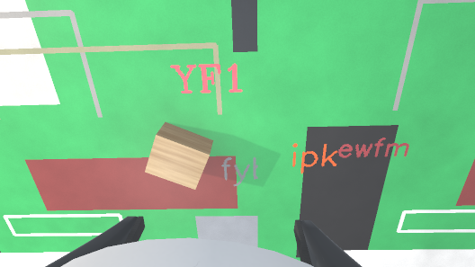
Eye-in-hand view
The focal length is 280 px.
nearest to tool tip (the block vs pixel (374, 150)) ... the block
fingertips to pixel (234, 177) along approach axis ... 12.9 centimetres
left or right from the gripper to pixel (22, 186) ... left
